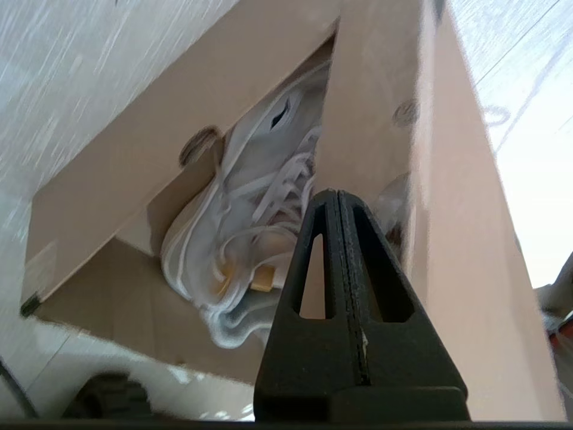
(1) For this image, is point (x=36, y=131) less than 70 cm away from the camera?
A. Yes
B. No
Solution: A
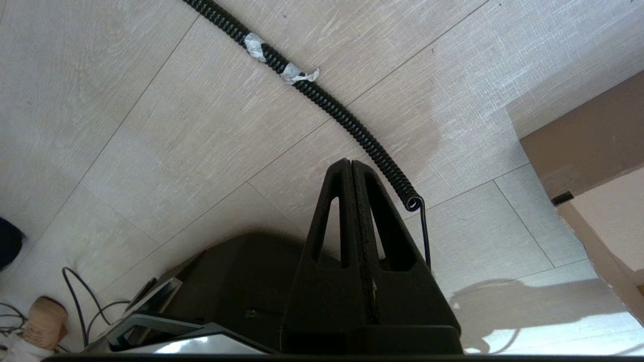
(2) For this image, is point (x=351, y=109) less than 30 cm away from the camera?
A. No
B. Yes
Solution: A
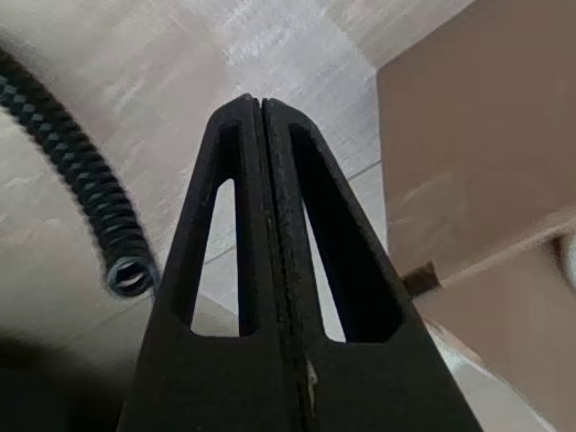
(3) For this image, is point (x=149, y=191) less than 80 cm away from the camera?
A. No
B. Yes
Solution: B
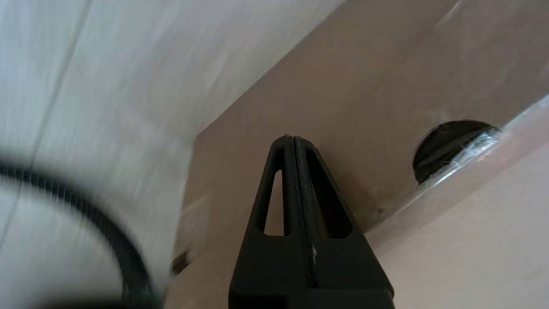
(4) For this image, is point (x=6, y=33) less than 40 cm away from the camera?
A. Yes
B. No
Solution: A
